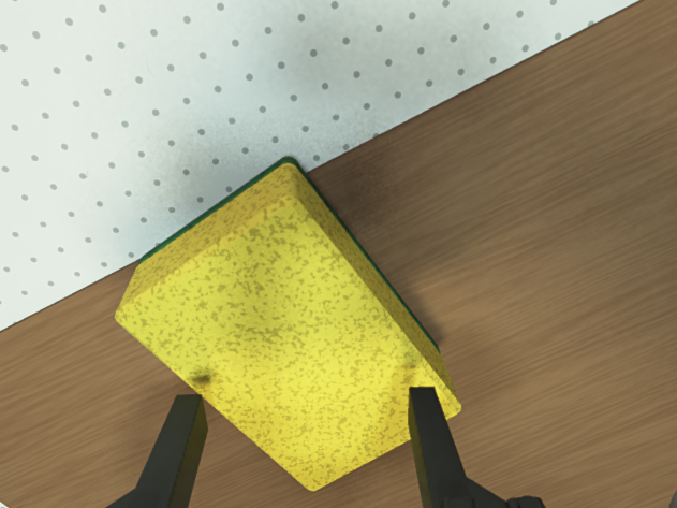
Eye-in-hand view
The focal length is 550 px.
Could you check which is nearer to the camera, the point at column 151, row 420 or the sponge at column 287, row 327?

the sponge at column 287, row 327

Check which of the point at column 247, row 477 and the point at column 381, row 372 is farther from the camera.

the point at column 247, row 477

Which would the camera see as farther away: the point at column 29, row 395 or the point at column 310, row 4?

the point at column 29, row 395

